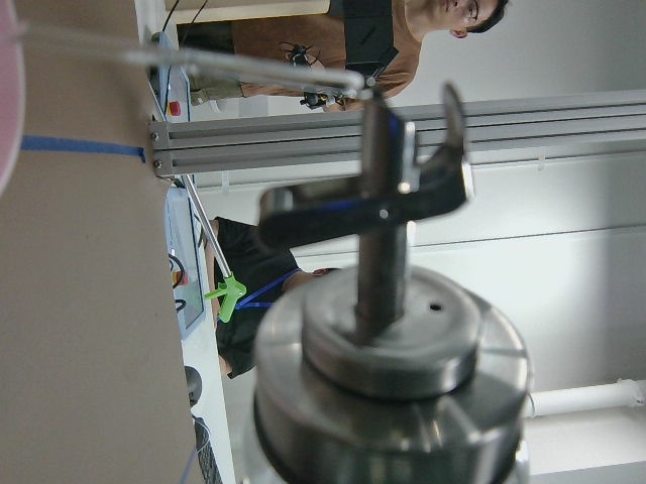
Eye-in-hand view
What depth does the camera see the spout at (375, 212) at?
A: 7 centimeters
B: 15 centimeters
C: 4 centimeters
B

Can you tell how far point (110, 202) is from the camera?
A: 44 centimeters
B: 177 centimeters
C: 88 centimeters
A

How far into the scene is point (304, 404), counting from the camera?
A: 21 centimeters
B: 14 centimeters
B

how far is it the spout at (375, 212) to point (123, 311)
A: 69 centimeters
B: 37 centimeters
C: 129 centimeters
B

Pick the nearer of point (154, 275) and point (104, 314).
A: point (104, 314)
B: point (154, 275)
A

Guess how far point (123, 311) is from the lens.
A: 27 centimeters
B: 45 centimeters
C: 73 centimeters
B

